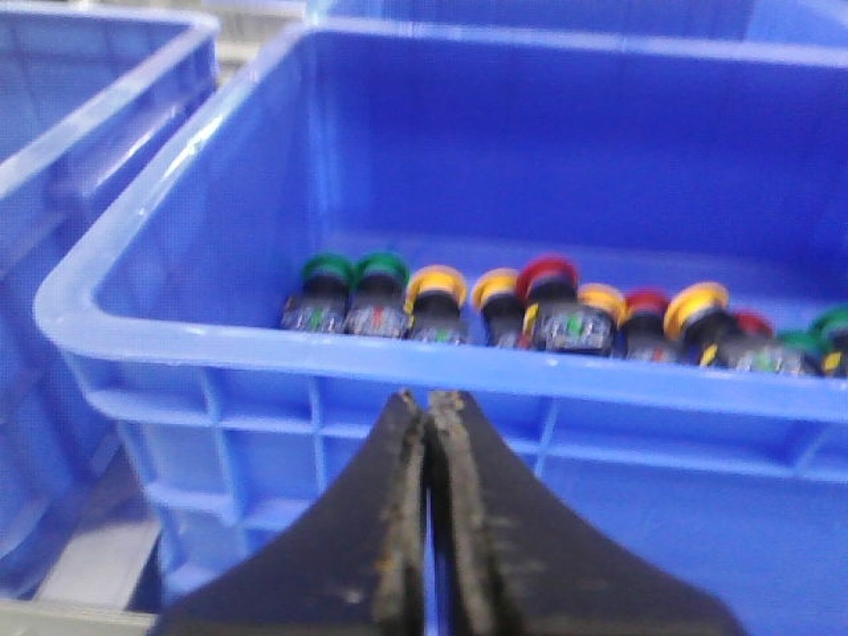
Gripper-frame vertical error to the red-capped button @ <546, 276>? down by 5.9 cm
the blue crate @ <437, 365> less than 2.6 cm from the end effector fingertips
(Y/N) N
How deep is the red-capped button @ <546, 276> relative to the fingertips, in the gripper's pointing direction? roughly 27.9 cm
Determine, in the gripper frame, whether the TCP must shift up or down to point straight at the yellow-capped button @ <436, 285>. down
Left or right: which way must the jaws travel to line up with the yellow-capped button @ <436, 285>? right
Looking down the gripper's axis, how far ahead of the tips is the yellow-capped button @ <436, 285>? roughly 29.1 cm
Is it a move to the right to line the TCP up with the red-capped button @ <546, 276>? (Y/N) Y
